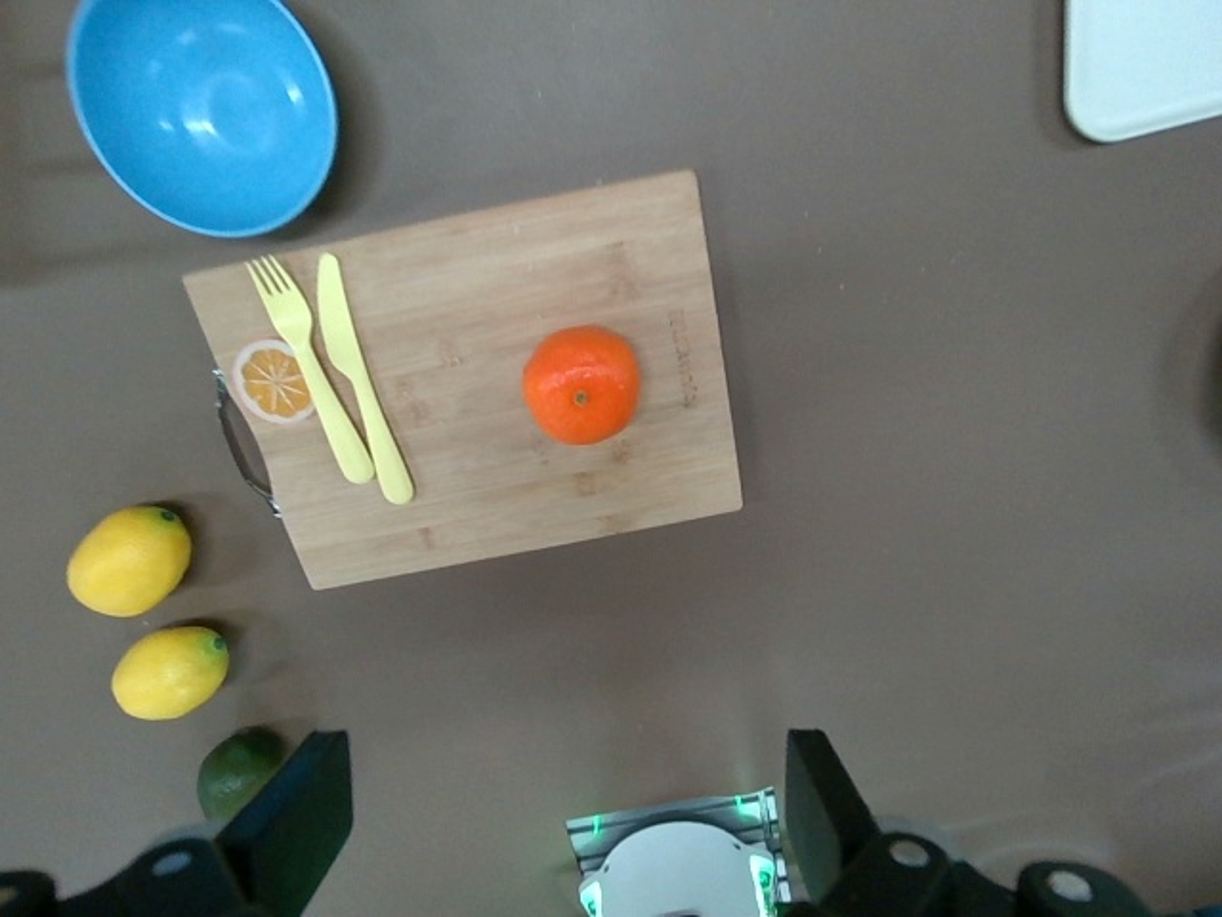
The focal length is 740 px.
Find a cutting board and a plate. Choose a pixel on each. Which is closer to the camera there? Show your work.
Cutting board: pixel (455, 297), depth ≈ 47.6 cm
Plate: pixel (201, 100), depth ≈ 42.3 cm
Compare the depths: 42.3 < 47.6
Answer: plate
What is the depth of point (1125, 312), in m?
0.513
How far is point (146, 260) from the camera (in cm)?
46.9
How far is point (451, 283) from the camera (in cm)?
47.2
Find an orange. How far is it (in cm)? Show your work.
Location: (583, 373)
Edge pixels: (581, 327), (581, 444)
Apparent size = 444 - 327 = 117 px
Actual size ≈ 7.2 cm
Distance from the camera = focal length * actual size / apparent size = 740 * 7.2 / 117 = 45.5 cm
